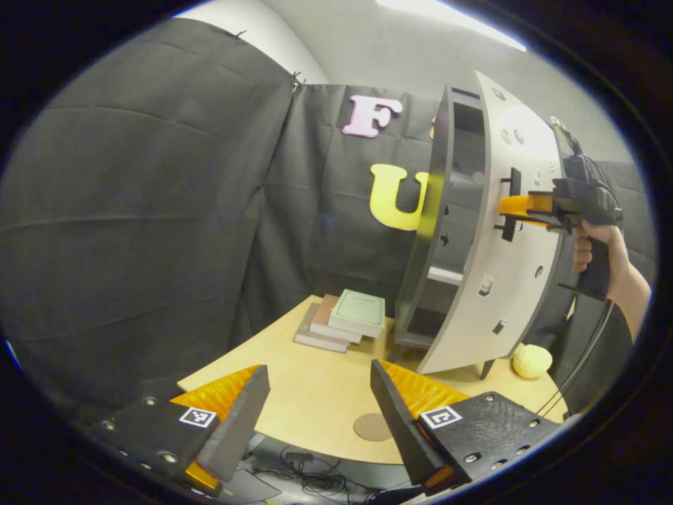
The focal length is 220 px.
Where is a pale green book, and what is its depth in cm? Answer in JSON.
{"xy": [359, 309], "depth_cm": 76.8}
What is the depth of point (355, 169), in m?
1.13
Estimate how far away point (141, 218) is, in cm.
63.1
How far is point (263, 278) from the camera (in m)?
1.30
